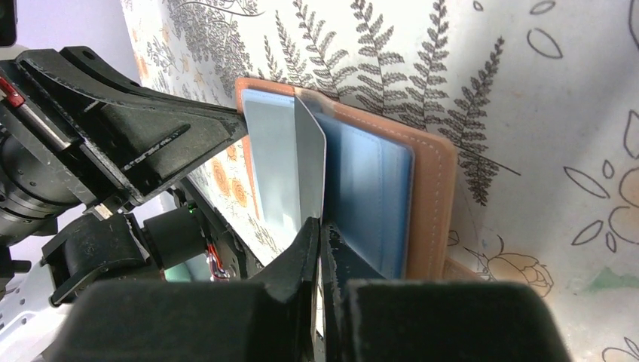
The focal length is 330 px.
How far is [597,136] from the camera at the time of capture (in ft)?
0.25

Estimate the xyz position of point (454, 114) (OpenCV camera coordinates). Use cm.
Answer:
(4.2, -2.2, 10.2)

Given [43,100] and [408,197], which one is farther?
[43,100]

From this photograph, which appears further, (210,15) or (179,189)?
(179,189)

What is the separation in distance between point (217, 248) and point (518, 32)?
1.178ft

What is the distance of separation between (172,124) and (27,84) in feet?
0.24

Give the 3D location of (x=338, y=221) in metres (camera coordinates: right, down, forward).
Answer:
(0.007, 0.016, 0.146)

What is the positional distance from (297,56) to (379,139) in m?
0.07

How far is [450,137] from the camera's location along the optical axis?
0.349 ft

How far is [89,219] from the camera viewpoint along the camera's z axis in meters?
0.32

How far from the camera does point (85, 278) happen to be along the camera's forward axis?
0.29 metres

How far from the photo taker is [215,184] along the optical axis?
33.1 cm

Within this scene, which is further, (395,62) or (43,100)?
(43,100)

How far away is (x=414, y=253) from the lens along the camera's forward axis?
119 millimetres

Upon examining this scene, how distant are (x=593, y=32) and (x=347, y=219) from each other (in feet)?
0.32

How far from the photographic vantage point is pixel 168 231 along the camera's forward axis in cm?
36.0

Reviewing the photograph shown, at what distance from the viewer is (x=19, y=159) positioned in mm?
194
